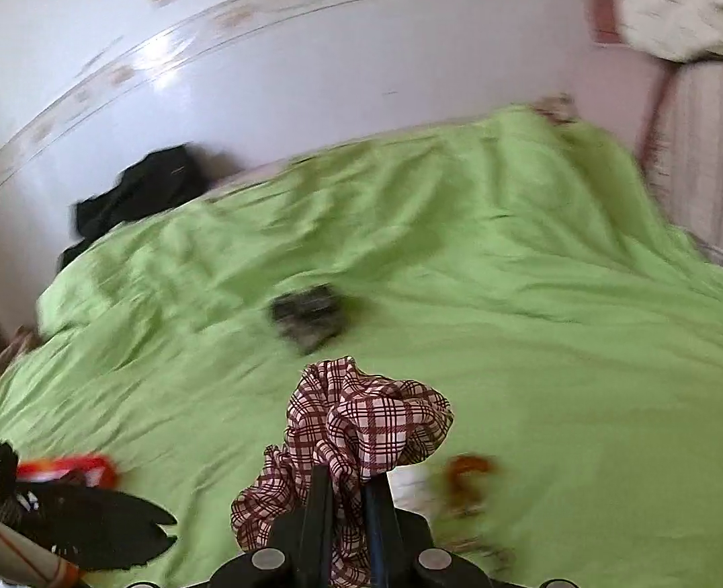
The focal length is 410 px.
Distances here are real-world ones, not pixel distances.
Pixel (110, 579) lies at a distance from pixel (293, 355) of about 33.3 centimeters.
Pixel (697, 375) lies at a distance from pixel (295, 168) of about 58.6 centimeters.
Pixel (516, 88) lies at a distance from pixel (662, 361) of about 67.5 centimeters.
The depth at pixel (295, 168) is 61.4 centimeters.
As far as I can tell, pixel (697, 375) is 29.0 centimeters from the camera.
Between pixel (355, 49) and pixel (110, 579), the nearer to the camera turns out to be pixel (110, 579).
